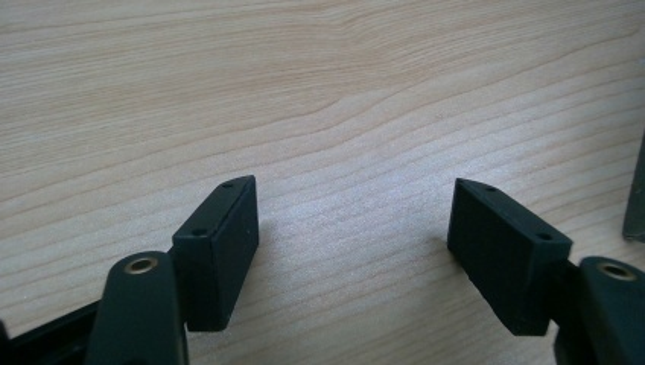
**Find out if the basket at (636, 198) is farther than 230 mm from the camera**
No.

**So which is further, point (530, 148) or point (422, 17)? Tell me briefly.**
Point (422, 17) is farther.

**Where along the depth axis is point (391, 154), counting from the camera? Give it in millimeters. Tell me briefly.**
That's 126 mm.

**closer one? point (571, 55) / point (308, 339)
Tell me briefly.**
Point (308, 339) is the nearer one.

**Say the depth of point (67, 233). Give it in millimeters. Tell me briefly.**
Close to 109 mm.

**Please report the distance between the lens and point (580, 218). Give it in millimeters. Tell me briefly.**
Estimated at 114 mm.

